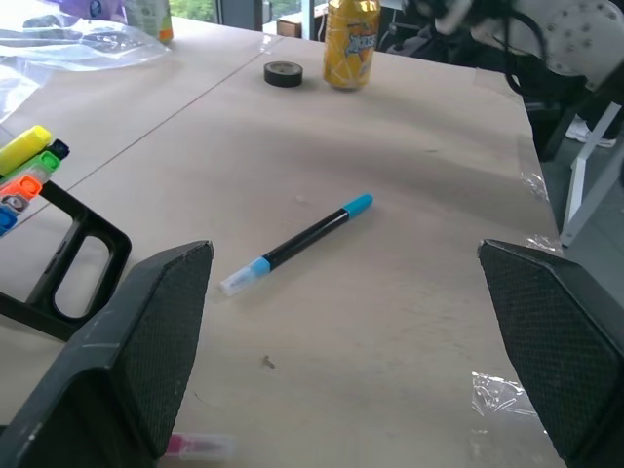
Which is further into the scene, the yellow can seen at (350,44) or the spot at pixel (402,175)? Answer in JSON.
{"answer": "yellow can seen at (350,44)"}

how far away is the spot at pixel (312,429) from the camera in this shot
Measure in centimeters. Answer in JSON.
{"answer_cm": 17.7}

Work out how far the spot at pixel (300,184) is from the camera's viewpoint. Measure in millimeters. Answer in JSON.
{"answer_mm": 325}

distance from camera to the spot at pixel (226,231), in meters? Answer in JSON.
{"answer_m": 0.273}

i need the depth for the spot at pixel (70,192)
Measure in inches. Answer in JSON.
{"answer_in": 11.4}

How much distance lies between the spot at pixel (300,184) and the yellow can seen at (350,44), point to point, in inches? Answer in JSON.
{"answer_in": 9.6}

